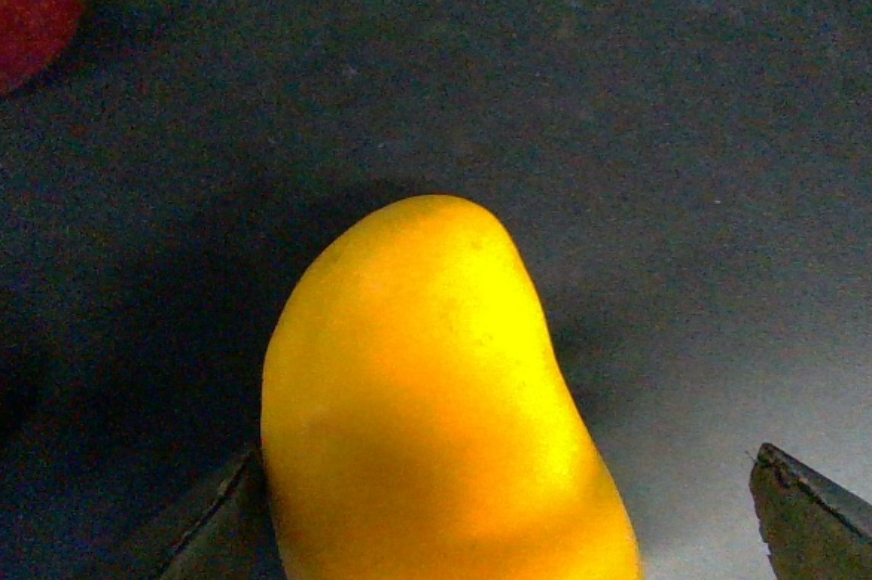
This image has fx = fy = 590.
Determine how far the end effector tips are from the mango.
Approximately 1.9 cm.
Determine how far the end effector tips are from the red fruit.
Approximately 13.5 cm.
